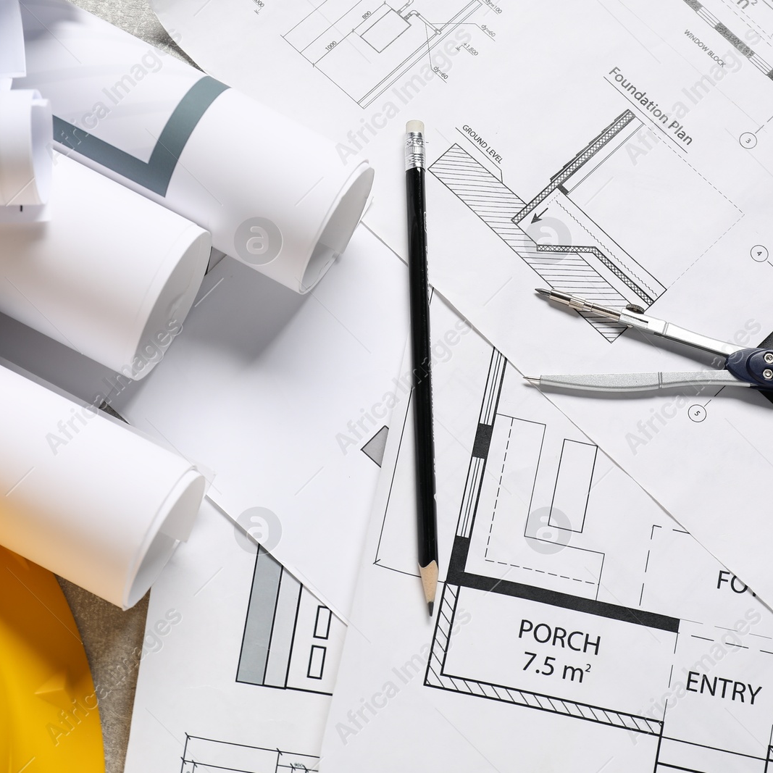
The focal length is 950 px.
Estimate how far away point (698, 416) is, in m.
0.37
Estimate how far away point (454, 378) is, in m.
0.37
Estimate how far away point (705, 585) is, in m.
0.36
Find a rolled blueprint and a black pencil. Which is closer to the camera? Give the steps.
Rolled blueprint: at (71, 266), depth ≈ 32.0 cm
Black pencil: at (421, 364), depth ≈ 36.8 cm
Compare the depths: 32.0 < 36.8
Answer: rolled blueprint
